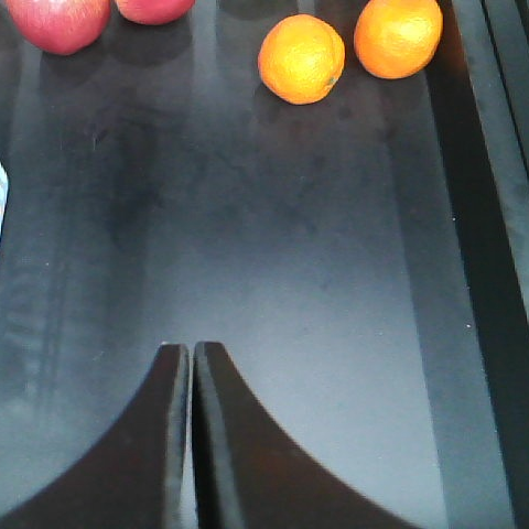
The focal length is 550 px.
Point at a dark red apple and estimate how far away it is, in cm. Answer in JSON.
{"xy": [61, 27], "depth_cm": 49.3}
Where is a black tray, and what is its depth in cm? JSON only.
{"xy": [347, 237], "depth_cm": 45.9}
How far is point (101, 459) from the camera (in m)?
0.07
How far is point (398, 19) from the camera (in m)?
0.46
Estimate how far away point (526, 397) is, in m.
0.37
